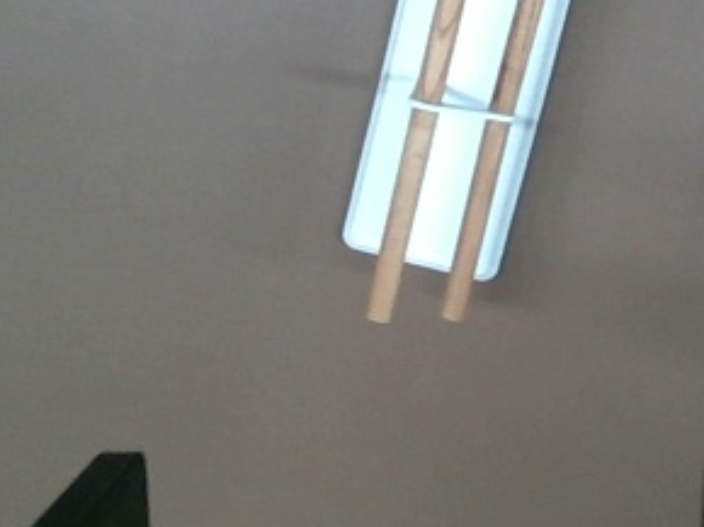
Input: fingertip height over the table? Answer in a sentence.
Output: The tips are 465 millimeters up.
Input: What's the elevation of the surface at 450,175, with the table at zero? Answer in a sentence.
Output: It's 52 millimeters up.
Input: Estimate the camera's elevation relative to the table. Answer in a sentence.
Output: The camera is at 617 millimeters.
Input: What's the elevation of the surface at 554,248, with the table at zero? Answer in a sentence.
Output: Its height is 0 millimeters.
